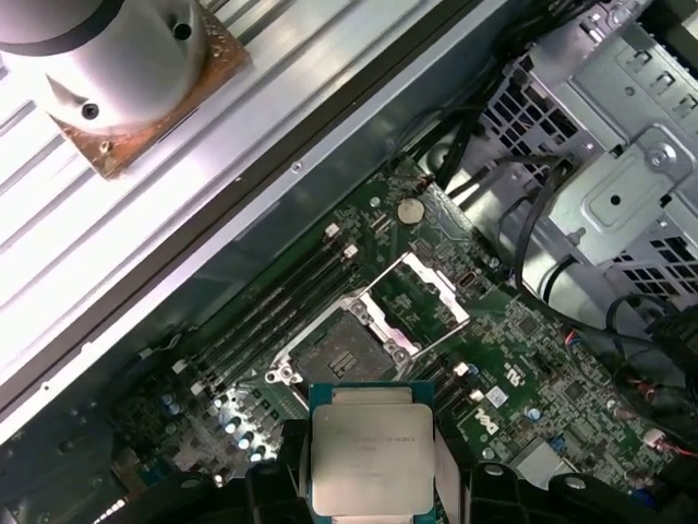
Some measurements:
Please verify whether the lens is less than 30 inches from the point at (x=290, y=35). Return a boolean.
true
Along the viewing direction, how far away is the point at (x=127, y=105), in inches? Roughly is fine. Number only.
13
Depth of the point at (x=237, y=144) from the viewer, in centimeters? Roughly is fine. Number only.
36
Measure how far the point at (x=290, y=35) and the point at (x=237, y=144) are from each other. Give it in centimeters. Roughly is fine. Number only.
10
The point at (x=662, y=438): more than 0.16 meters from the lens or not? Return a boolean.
true
